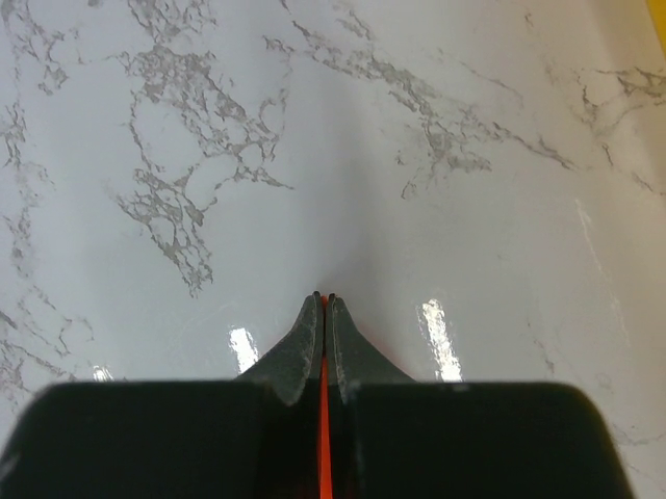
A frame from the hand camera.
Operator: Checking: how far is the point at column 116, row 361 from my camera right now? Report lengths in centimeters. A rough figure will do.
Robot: ~16 centimeters
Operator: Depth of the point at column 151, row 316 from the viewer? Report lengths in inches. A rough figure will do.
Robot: ~6 inches
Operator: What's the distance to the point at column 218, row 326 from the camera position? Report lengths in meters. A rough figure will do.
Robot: ~0.16 meters
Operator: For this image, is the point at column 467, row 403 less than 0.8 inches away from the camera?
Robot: no
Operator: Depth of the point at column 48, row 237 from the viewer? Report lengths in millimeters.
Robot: ~160 millimeters
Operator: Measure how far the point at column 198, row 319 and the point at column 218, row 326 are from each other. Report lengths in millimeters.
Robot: ~8 millimeters
